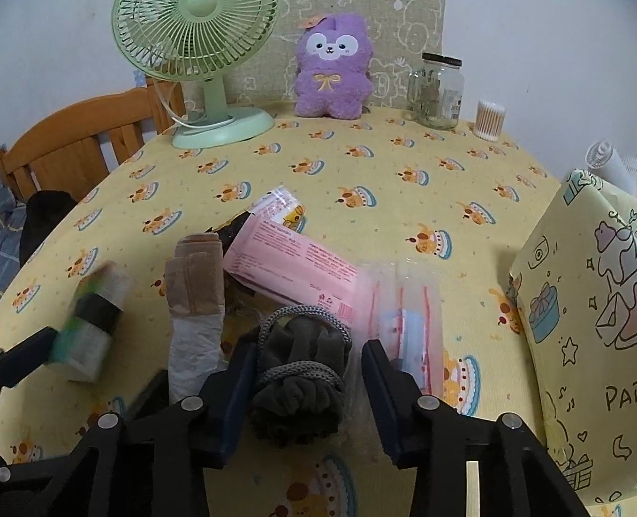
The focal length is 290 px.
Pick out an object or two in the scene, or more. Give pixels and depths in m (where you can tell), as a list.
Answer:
- clear zip bag (405, 309)
- yellow party bag (602, 328)
- pack (91, 323): 0.115 m
- beige rolled cloth (197, 281): 0.111 m
- green fan (199, 33)
- pink packet (293, 262): 0.141 m

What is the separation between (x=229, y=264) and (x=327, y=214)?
12.3cm

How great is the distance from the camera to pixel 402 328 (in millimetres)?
128

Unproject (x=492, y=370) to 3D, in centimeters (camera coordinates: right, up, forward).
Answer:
(9.7, -6.0, 13.0)

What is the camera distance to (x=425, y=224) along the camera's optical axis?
22.7 cm

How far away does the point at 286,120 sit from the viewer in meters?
0.46

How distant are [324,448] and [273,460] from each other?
0.02 m

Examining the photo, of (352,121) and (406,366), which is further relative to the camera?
(352,121)

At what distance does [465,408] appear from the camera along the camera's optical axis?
4.56 inches

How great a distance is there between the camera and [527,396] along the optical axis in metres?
0.12

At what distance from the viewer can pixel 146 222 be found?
23.6 centimetres

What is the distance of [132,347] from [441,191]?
0.30 m

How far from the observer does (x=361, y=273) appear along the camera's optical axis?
16.2 centimetres

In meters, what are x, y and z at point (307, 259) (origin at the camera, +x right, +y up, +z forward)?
(-0.006, 0.000, 0.146)

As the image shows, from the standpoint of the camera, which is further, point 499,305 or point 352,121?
point 352,121

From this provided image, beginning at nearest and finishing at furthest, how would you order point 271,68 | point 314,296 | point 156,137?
point 314,296, point 156,137, point 271,68

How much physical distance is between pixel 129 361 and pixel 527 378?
0.759 feet

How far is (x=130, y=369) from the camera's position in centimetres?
13.0
